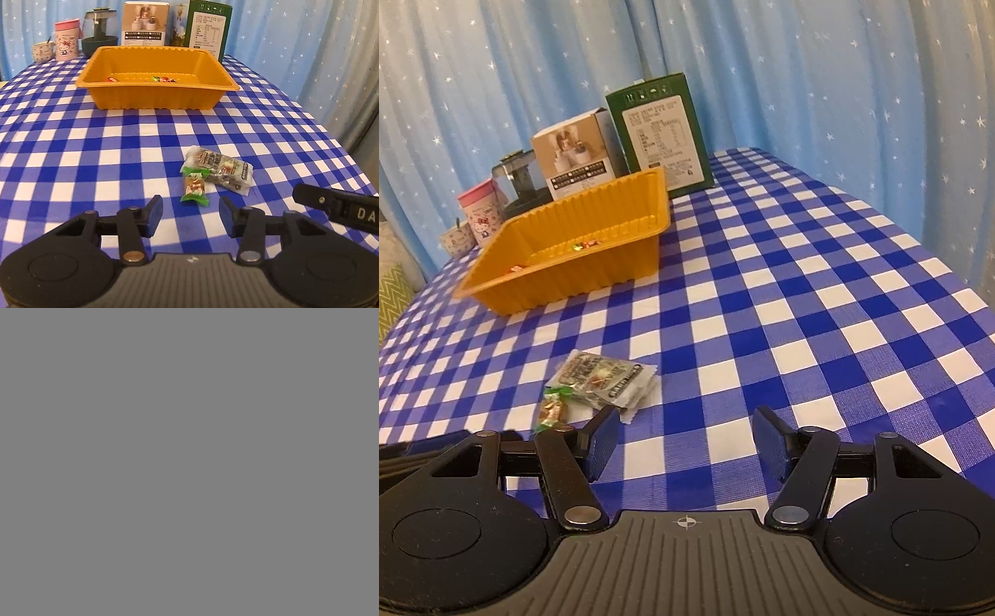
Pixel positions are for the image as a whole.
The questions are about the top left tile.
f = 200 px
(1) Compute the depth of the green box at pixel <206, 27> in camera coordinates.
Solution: about 0.455 m
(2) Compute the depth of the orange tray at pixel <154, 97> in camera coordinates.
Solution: about 0.315 m
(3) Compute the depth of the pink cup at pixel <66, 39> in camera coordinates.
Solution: about 0.472 m
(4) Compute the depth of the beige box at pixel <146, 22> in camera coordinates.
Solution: about 0.474 m
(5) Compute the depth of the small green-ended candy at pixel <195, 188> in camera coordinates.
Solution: about 0.211 m
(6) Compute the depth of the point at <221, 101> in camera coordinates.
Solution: about 0.403 m
